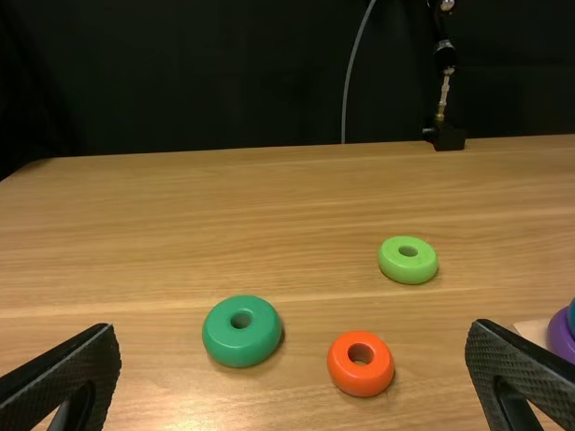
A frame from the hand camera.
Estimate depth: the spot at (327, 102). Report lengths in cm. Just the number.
68.2

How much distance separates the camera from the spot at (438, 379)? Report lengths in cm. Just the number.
24.3

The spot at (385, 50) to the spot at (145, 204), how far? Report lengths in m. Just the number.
0.481

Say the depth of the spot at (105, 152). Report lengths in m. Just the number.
0.723

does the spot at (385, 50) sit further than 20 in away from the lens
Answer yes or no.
yes

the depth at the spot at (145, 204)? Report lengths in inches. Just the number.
18.1

